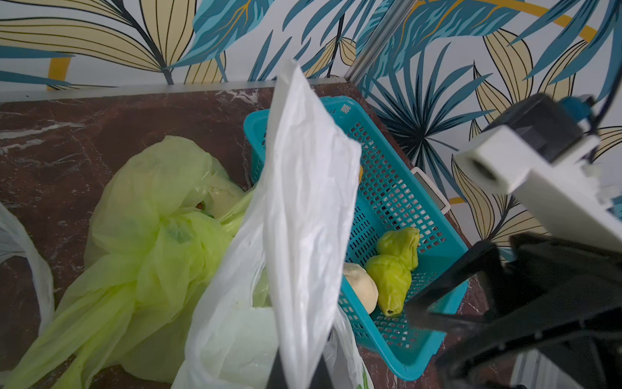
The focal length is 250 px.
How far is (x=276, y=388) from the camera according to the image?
66mm

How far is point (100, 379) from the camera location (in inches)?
9.12

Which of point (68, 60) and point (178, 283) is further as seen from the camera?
point (68, 60)

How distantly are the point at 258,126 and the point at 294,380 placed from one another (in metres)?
0.319

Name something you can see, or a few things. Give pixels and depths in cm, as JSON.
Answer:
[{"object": "yellow-green bag", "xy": [154, 236], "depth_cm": 19.0}]

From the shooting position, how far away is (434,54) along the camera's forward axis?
63.5 cm

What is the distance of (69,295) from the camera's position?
0.582 ft

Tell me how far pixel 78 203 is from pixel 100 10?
0.761ft

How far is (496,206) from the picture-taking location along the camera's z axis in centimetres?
63.8

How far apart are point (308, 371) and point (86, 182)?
360mm

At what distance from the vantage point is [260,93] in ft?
1.746

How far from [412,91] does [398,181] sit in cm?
34.0

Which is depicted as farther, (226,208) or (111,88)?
(111,88)

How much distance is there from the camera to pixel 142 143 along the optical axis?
1.161 feet

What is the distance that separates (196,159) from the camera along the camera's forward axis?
0.243 meters

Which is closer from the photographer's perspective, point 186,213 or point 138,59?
point 186,213

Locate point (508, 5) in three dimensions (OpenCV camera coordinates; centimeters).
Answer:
(39.7, -35.8, 52.4)

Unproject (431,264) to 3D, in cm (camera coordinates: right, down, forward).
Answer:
(20.9, 11.3, 46.1)
